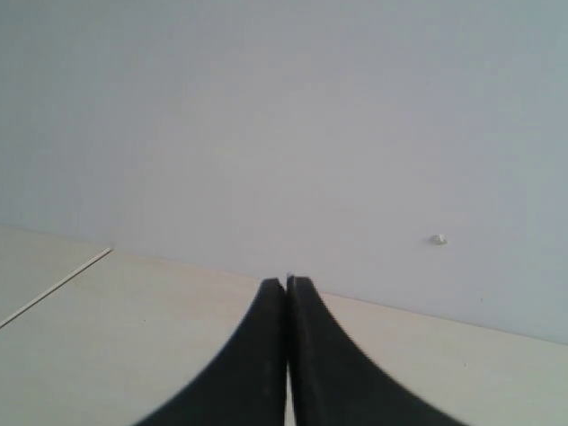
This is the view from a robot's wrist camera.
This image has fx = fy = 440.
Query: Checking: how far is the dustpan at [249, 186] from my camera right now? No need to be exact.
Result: Not visible.
Query: Where in the image do you see the wall, and how far from the camera (in cm)?
Result: [263, 104], 64cm
